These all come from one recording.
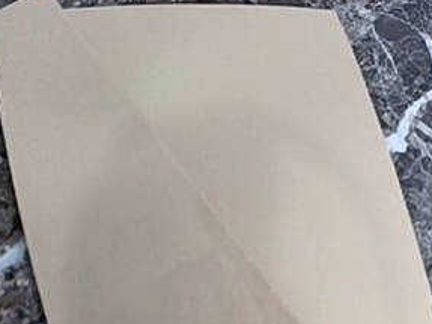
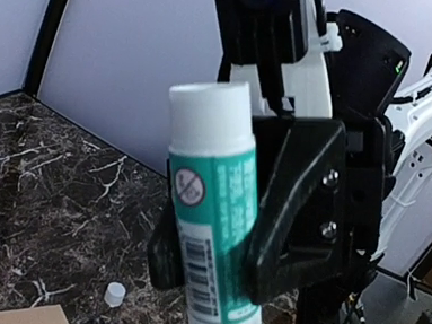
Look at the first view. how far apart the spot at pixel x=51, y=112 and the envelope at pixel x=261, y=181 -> Best guess: 56 mm.
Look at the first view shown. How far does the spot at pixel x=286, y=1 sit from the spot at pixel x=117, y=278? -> 104 mm
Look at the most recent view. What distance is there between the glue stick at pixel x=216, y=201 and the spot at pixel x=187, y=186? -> Around 8 mm.
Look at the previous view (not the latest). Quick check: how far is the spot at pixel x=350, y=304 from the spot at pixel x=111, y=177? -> 73 mm
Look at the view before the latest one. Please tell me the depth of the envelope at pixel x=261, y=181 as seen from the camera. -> Approximately 135 mm.
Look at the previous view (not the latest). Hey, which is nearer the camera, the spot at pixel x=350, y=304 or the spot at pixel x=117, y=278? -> The nearer one is the spot at pixel x=117, y=278.
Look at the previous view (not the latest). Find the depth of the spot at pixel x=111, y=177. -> 118 mm, roughly.
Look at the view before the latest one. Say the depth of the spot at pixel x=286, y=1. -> Estimated at 163 mm.
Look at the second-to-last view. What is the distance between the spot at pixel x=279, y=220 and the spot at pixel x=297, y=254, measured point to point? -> That's roughly 10 mm.
